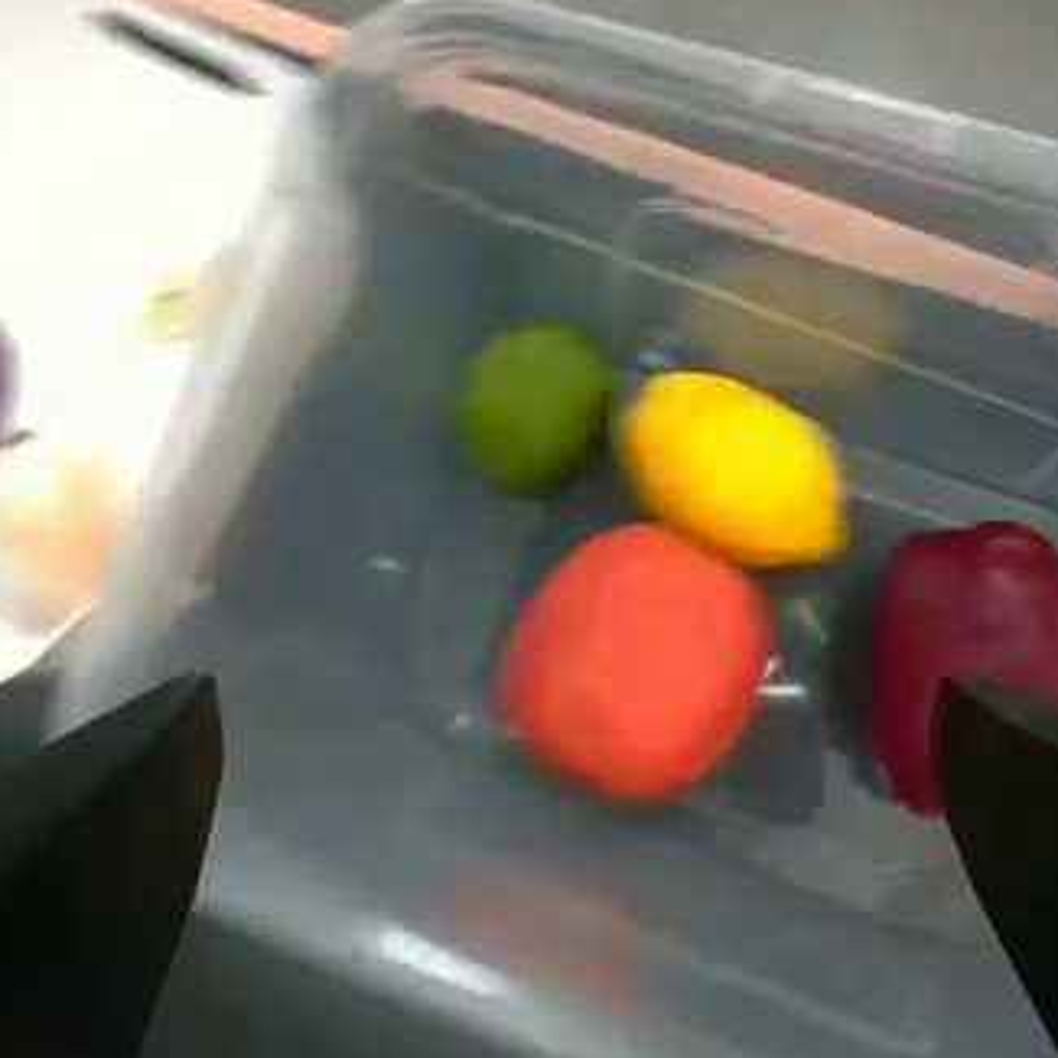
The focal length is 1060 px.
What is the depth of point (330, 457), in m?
0.267
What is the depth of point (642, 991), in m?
0.197
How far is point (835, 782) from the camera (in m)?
0.331
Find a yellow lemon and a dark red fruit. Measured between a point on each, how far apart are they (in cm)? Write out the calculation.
Yellow lemon: pixel (737, 463), depth ~ 29.9 cm
Dark red fruit: pixel (984, 626), depth ~ 28.0 cm
Offset across the image ~ 7.6 cm
Depth offset = 29.9 - 28.0 = 1.9 cm
Straight-line distance = sqrt(offset across the image**2 + depth offset**2) = sqrt(7.6**2 + 1.9**2) = 7.8 cm
